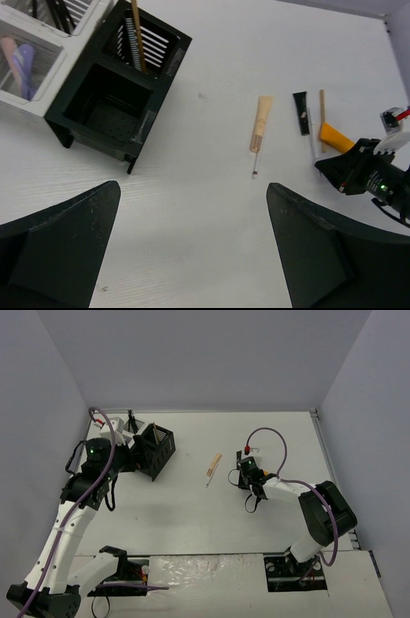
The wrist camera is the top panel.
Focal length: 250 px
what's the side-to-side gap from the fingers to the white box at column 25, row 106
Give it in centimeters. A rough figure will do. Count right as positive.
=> -18
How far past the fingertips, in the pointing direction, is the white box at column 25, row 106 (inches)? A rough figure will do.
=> 5
